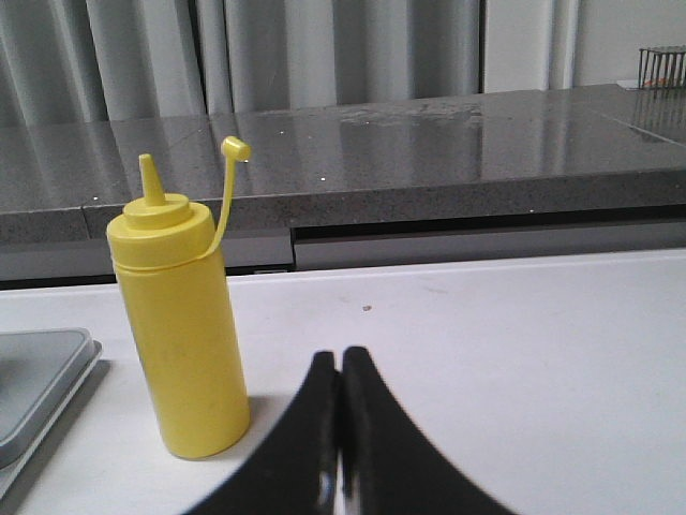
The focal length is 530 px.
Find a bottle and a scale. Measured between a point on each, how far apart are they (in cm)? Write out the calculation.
Bottle: at (165, 249), depth ≈ 29.8 cm
Scale: at (46, 365), depth ≈ 41.5 cm
Gap across the image ≈ 15.9 cm
Depth gap = 41.5 - 29.8 = 11.7 cm
Total distance = √(gap across the image² + depth gap²) = √(15.9² + 11.7²) = 19.7 cm
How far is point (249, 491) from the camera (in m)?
0.065
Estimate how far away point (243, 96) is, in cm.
114.4
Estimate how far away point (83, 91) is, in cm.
114.6
